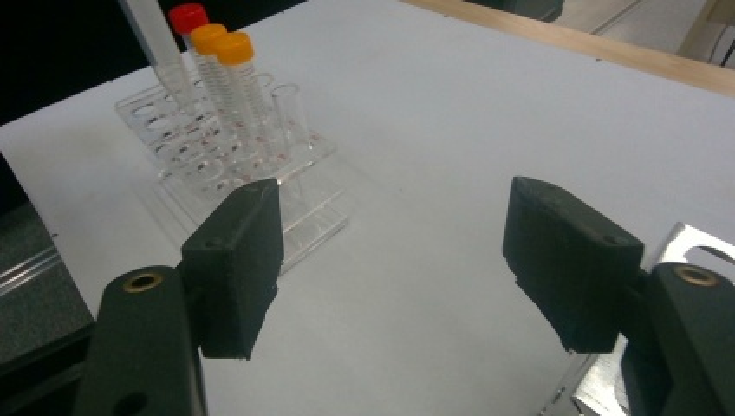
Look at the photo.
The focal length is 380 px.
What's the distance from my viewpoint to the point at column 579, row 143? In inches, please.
Around 12.4 inches
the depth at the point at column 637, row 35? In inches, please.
Around 74.2 inches
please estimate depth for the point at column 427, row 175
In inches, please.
Around 11.9 inches
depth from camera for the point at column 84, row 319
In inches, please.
Around 40.0 inches
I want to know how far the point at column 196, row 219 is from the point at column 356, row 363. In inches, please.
Around 6.5 inches
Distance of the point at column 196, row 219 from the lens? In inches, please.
Around 11.3 inches
